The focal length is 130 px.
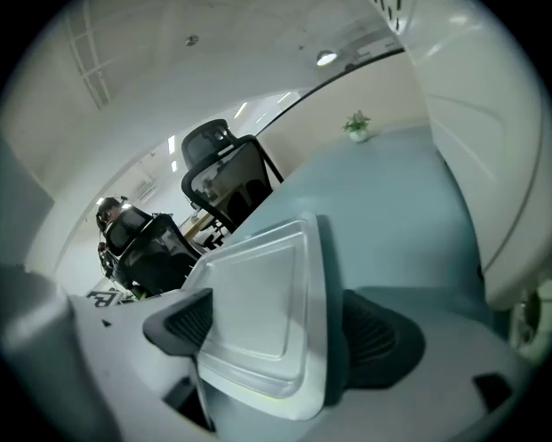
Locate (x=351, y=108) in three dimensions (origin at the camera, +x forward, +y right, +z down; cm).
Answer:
(40.5, 30.4, -45.5)

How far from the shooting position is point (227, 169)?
0.65 m

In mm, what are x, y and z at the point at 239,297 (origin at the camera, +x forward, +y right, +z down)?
(162, -49, 103)

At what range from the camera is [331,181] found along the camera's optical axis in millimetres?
266

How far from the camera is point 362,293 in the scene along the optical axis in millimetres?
88

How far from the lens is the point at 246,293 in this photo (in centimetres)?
16.1

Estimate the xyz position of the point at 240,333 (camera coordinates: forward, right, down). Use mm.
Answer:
(117, -38, 121)

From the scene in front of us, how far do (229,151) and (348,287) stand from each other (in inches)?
27.72

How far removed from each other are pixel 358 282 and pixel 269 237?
153 millimetres

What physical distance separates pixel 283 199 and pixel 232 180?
0.46 meters

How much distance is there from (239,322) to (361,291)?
0.13 meters

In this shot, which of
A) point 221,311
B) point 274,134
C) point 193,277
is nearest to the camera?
point 221,311

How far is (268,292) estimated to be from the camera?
0.14 m

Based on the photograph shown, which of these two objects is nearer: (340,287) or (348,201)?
(340,287)

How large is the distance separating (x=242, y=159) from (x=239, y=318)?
0.75 m

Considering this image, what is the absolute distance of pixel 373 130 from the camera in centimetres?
32.8

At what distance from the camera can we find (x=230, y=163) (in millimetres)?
653

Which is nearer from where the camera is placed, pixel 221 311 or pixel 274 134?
pixel 221 311

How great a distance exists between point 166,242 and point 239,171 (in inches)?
26.73

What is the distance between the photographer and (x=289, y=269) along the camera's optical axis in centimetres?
15.5

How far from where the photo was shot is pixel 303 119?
1.839ft

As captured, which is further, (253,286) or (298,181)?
(298,181)

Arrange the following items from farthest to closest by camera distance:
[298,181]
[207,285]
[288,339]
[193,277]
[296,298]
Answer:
[298,181] > [193,277] > [207,285] > [296,298] > [288,339]
